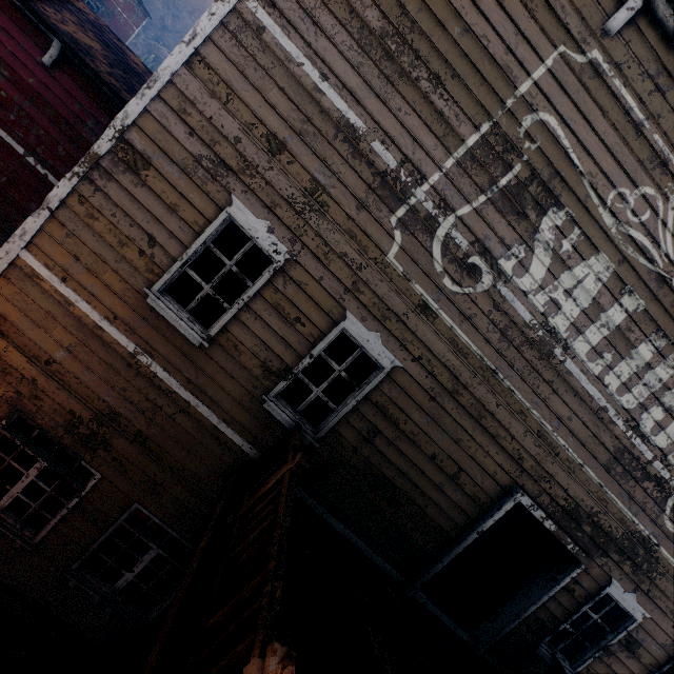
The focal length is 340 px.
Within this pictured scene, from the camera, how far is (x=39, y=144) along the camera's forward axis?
21.5 feet

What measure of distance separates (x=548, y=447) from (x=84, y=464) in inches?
258

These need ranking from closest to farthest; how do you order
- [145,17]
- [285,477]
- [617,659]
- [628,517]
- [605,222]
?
[285,477], [605,222], [628,517], [617,659], [145,17]

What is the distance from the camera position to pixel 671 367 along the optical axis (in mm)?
4812

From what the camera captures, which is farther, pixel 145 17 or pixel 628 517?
pixel 145 17

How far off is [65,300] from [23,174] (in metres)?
4.54

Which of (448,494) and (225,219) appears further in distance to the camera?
(448,494)

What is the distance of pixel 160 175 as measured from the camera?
4082 millimetres

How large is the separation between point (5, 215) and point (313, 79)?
6939 mm

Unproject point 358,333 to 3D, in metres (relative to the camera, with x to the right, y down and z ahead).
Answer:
(0.29, -0.05, 4.48)

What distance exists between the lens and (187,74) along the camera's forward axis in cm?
390

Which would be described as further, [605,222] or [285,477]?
[605,222]

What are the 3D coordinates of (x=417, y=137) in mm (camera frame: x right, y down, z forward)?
(989, -2450, 4137)

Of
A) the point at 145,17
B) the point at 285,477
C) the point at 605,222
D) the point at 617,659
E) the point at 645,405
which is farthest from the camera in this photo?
the point at 145,17

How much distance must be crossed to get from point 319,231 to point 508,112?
2.74 metres

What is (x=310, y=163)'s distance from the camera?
163 inches

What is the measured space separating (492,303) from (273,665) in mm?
4286

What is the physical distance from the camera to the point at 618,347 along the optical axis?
15.5 ft

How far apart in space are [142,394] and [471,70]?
5.82 metres

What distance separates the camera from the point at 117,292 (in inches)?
168

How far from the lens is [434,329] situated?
4.56 meters

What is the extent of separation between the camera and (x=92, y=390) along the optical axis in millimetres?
4465

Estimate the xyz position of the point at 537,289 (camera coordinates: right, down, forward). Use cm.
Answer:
(270, -65, 454)
